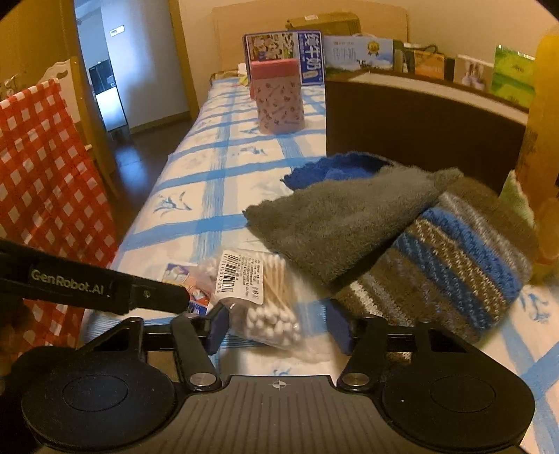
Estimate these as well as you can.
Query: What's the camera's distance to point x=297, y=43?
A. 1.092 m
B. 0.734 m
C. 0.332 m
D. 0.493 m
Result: B. 0.734 m
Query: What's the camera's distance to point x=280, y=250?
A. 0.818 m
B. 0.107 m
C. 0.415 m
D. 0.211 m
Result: D. 0.211 m
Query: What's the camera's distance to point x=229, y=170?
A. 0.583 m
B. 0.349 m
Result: B. 0.349 m
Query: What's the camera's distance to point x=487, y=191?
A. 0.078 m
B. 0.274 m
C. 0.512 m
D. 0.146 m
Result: D. 0.146 m
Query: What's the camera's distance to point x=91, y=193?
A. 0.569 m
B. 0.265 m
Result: A. 0.569 m
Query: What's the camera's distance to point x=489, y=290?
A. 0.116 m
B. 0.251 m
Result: A. 0.116 m
